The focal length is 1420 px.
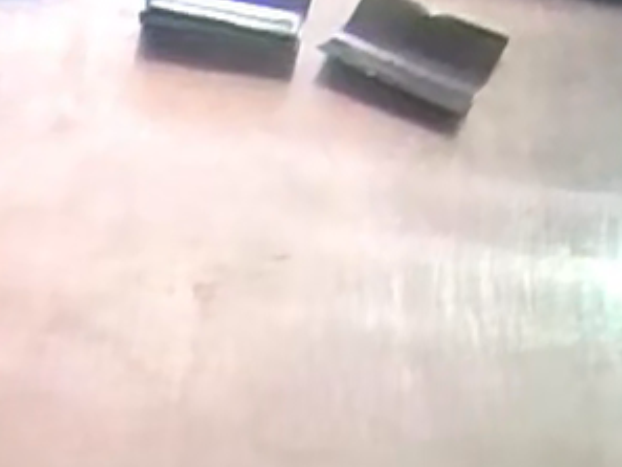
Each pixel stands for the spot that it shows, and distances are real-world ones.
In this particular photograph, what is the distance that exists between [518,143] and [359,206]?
0.066 meters

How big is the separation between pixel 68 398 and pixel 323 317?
91 millimetres

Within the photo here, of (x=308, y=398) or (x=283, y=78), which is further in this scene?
(x=283, y=78)

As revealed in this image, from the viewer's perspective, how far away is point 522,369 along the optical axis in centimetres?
47.4

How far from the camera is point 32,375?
0.467 meters

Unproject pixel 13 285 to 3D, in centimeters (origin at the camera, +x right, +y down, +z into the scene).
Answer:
(-10.3, 1.8, 48.8)

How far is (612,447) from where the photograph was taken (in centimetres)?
45.7

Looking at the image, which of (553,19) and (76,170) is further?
(553,19)

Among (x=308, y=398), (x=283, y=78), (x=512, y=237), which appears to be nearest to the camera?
(x=308, y=398)

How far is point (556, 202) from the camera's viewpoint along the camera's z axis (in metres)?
0.520

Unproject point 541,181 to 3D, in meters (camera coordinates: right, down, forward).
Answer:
(0.083, -0.019, 0.526)

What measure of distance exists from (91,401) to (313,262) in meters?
0.095

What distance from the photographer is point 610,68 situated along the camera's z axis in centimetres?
56.9

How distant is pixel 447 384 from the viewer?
0.469 metres

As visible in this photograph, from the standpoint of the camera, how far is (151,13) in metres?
0.577

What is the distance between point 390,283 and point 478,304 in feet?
0.101

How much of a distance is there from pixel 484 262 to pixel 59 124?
169mm

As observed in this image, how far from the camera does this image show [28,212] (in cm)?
51.0

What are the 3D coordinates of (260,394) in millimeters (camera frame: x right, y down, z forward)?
(-16, 52, 462)

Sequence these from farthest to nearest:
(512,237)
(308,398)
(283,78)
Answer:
(283,78) > (512,237) > (308,398)

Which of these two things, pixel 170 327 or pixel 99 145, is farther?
pixel 99 145

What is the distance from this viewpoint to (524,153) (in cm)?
53.0

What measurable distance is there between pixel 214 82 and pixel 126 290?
110mm
